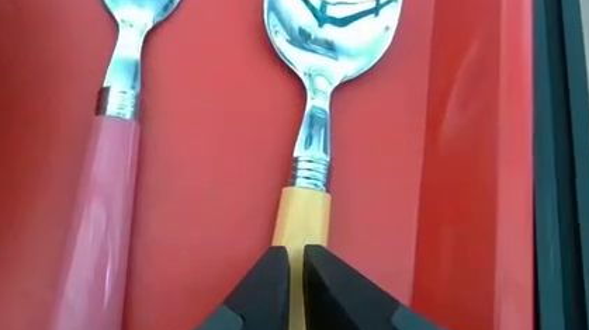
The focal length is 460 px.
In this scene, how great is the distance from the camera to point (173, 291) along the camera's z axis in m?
0.102

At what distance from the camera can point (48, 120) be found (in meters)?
0.106

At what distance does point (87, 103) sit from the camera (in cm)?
11.0

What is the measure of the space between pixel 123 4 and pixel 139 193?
5.1 cm

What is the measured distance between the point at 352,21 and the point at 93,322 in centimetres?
9.7

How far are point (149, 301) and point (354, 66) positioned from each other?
7.8 cm

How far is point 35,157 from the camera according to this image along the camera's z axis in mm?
102

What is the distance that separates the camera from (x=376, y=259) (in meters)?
0.116

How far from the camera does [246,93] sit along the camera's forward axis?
0.120m

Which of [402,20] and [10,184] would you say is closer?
[10,184]

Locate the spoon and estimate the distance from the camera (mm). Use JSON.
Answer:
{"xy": [319, 100], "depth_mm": 119}

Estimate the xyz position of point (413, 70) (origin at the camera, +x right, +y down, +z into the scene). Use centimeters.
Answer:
(3.4, -2.7, 13.4)

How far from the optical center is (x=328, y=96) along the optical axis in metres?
0.119

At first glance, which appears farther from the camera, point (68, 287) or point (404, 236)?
point (404, 236)

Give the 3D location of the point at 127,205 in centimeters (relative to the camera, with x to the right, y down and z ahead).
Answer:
(-3.7, 0.9, 9.8)

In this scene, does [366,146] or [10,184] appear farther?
[366,146]

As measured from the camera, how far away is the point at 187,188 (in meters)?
0.109

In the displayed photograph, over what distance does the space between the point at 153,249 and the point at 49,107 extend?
4.4 cm
